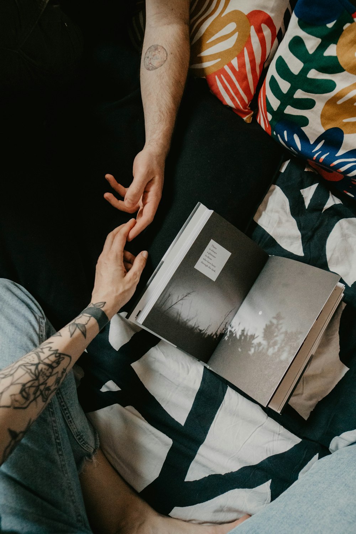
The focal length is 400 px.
(1) wondering how long the open book is
Use inches.
Solution: roughly 11.2 inches
